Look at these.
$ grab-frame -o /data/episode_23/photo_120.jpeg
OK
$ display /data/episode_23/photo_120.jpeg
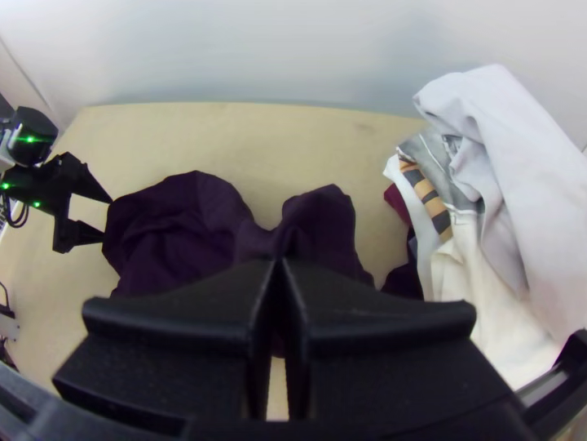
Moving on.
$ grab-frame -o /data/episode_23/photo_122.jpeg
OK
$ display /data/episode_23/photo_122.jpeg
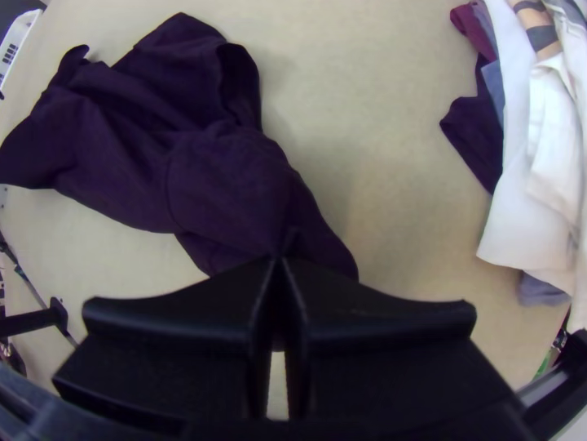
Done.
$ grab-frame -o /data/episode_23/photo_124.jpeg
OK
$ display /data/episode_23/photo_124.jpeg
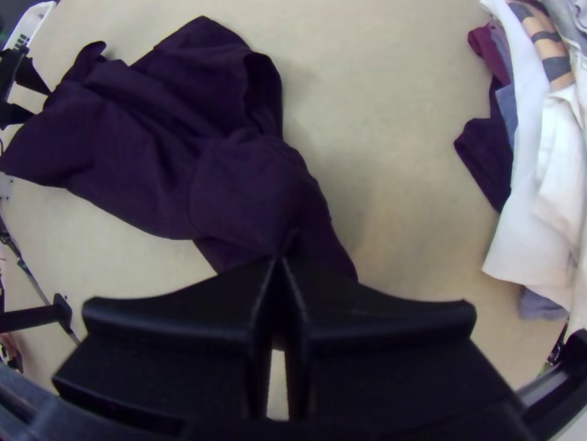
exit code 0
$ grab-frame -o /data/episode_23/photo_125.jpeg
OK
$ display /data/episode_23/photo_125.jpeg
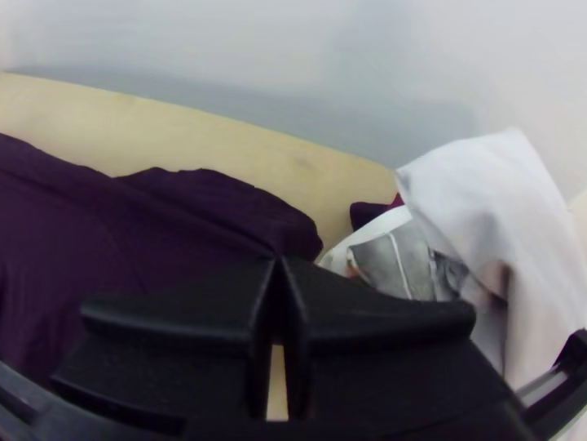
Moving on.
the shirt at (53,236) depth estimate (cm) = 24.4
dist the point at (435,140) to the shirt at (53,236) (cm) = 54.3
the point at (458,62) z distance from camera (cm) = 26.0
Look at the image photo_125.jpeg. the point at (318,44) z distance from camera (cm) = 28.9
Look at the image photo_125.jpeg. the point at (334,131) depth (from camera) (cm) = 40.9
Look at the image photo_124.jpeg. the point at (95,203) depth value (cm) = 25.9
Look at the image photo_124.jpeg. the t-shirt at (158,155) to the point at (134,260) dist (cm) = 13.2
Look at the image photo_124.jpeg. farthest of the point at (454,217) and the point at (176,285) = point at (176,285)
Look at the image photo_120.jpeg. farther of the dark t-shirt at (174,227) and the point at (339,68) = point at (339,68)
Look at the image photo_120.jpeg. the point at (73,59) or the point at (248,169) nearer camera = point at (248,169)
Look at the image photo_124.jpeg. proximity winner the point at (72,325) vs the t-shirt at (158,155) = t-shirt at (158,155)
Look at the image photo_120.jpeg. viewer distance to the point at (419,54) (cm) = 38.1
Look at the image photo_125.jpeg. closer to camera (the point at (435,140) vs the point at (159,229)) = point at (159,229)
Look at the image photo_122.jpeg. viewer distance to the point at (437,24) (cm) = 21.9
